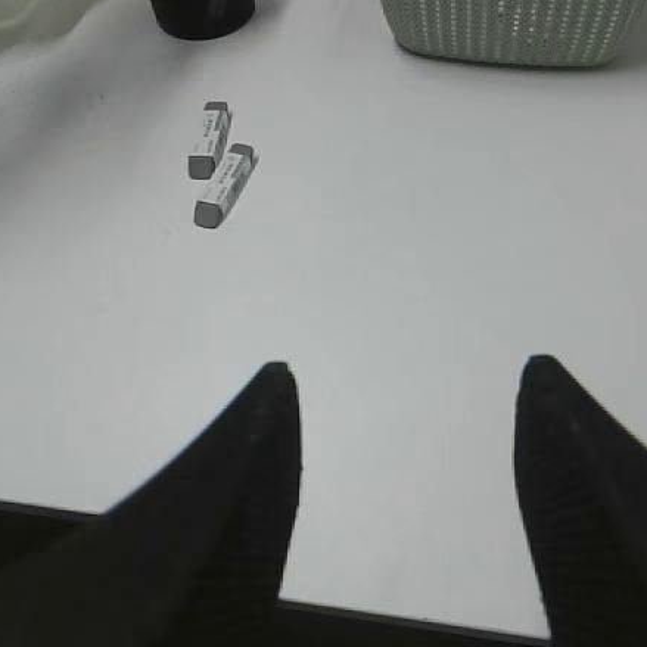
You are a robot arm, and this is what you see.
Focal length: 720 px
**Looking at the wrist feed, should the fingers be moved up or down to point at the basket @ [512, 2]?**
Up.

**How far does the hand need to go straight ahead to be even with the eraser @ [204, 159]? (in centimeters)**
~33.9 cm.

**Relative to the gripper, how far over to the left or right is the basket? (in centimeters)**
Right by 7.1 cm.

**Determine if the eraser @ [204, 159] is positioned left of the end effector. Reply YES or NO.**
YES.

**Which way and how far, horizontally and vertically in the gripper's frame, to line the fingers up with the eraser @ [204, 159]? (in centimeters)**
Left by 12.2 cm; down by 5.2 cm.

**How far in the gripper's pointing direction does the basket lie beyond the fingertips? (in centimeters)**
~38.4 cm.

